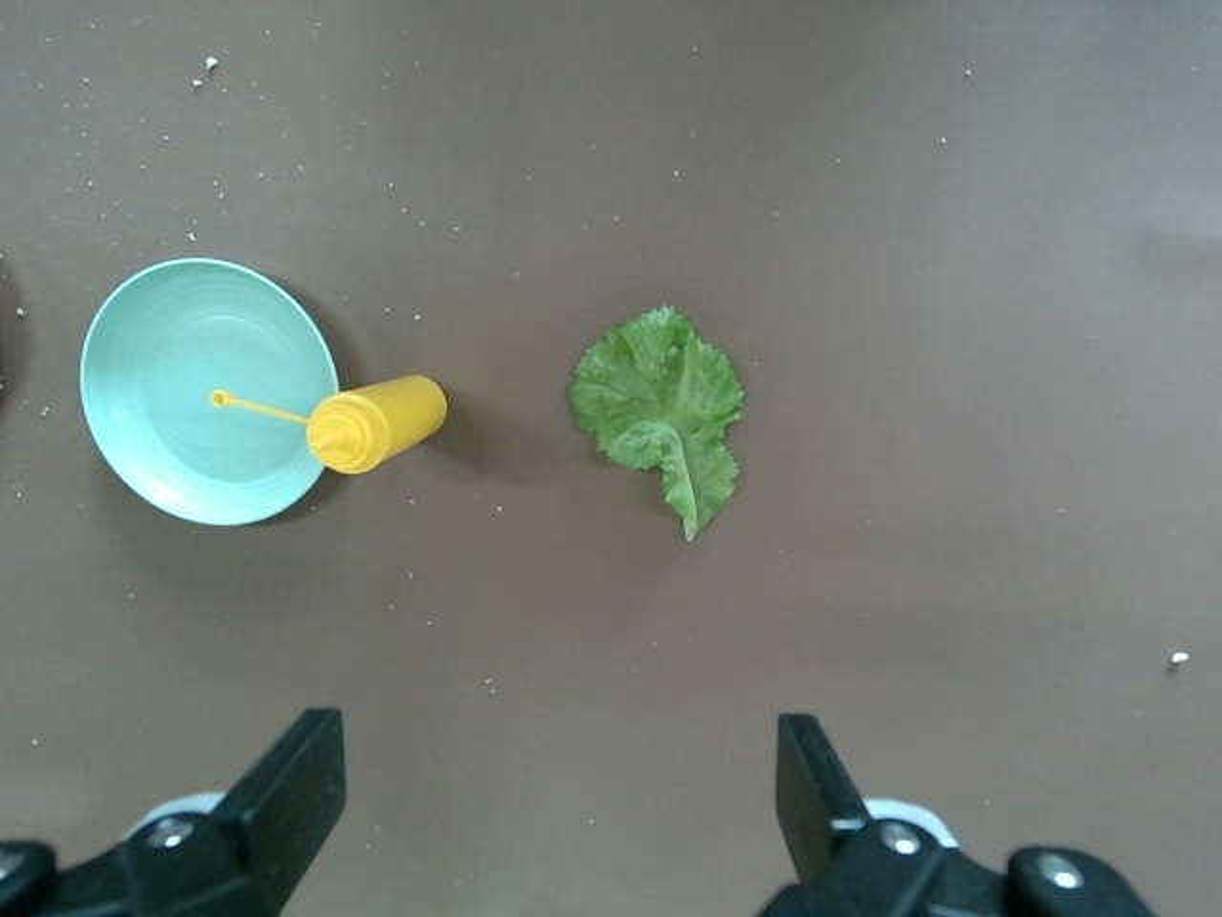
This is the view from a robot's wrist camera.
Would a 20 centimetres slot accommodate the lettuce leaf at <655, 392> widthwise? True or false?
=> true
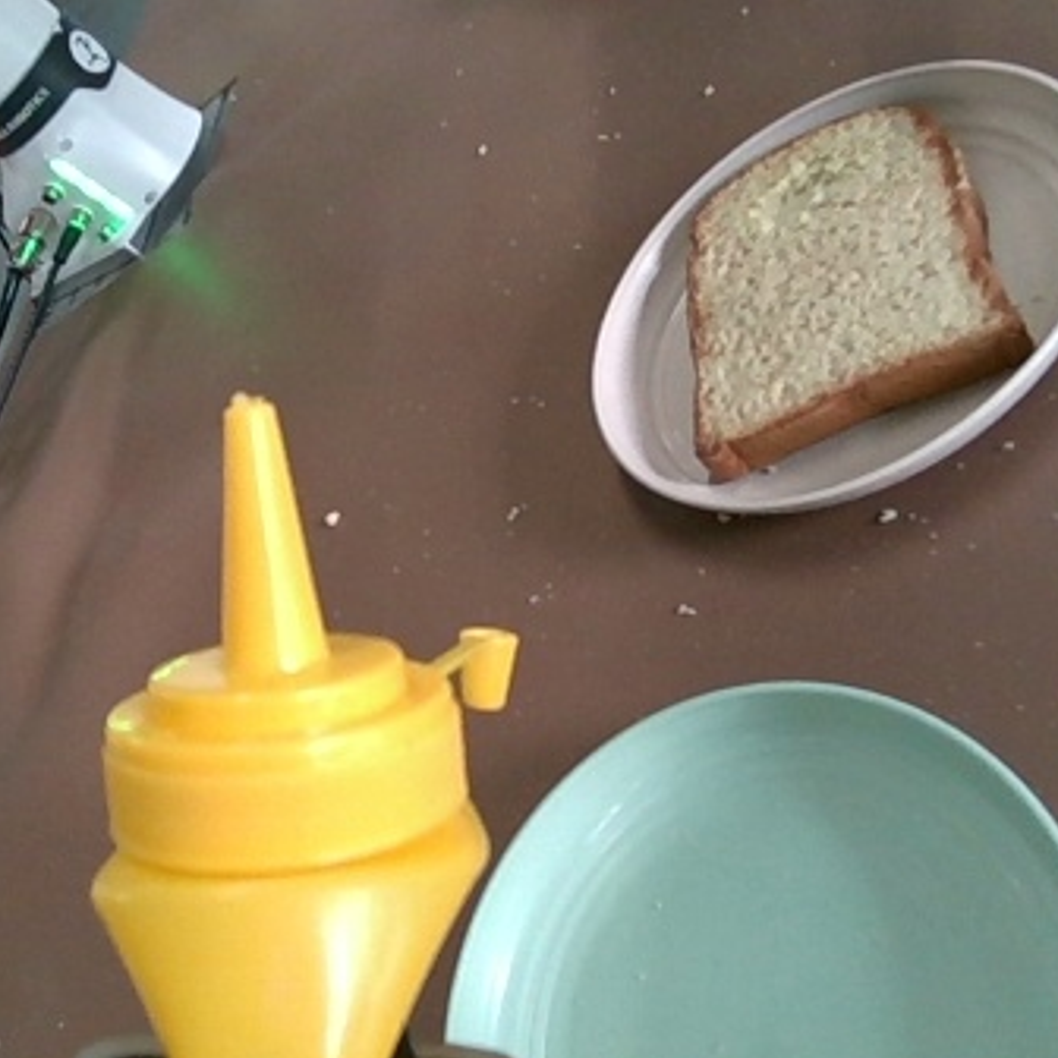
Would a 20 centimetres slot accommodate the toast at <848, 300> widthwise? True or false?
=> true
